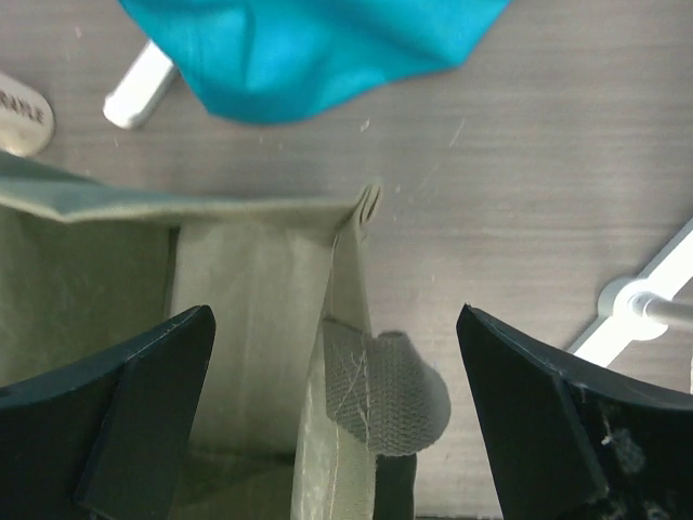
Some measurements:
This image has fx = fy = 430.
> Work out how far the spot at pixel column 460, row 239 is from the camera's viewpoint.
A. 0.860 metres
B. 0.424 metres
B. 0.424 metres
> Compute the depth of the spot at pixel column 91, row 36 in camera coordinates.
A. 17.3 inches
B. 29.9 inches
A. 17.3 inches
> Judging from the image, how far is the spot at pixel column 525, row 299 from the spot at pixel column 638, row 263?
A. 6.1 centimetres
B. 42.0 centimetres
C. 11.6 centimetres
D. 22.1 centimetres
C. 11.6 centimetres
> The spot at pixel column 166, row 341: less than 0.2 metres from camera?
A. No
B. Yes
B. Yes
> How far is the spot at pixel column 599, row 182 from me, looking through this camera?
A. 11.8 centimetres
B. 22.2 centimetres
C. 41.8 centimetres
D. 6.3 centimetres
C. 41.8 centimetres
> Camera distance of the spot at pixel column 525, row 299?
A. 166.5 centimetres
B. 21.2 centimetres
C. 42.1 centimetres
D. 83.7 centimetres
C. 42.1 centimetres
